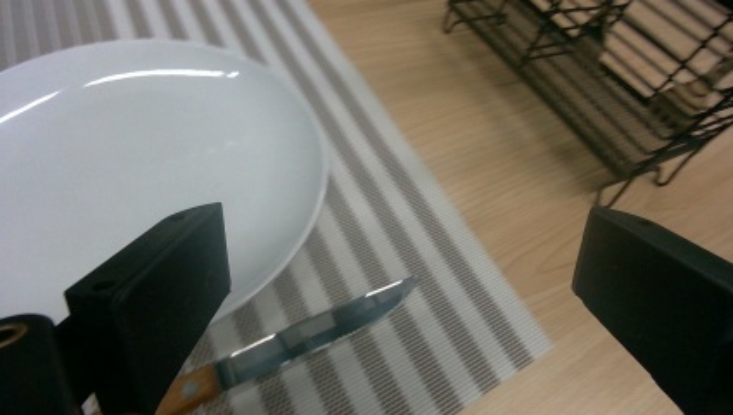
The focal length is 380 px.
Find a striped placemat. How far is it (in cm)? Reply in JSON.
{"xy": [419, 365], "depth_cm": 17.7}
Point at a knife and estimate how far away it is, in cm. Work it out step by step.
Pixel: (308, 336)
Opposite edges: (280, 333), (292, 359)
Size in the image = √((292 - 280)² + (359 - 333)²) = 29 px
Real size ≈ 1.3 cm
Depth = focal length · real size / size in the image = 380 · 1.3 / 29 = 17.0 cm
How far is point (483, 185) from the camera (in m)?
0.244
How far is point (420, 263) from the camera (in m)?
0.207
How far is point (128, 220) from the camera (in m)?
0.194
